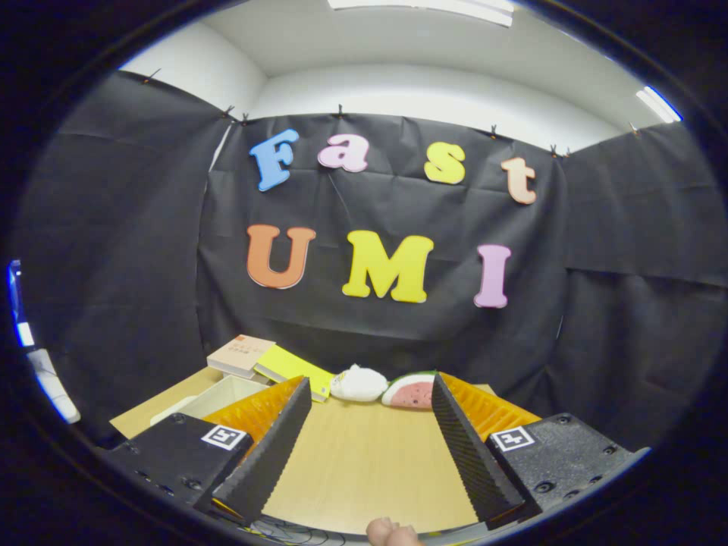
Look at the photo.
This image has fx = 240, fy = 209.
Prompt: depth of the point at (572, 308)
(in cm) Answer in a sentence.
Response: Measured from the camera, the point at (572, 308) is 80.8 centimeters away.

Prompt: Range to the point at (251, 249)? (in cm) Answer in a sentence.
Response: In this image, the depth of the point at (251, 249) is roughly 99.6 centimeters.

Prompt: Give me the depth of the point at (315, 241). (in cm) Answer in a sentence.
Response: Relative to the camera, the point at (315, 241) sits at a depth of 97.9 centimeters.

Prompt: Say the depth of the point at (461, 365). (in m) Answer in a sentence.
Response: The point at (461, 365) has a depth from the camera of 0.930 meters.

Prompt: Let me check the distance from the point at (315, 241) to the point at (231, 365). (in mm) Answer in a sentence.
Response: Measured in 3D, the distance from the point at (315, 241) to the point at (231, 365) is 629 millimeters.

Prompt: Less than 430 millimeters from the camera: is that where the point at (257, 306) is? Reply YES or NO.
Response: NO

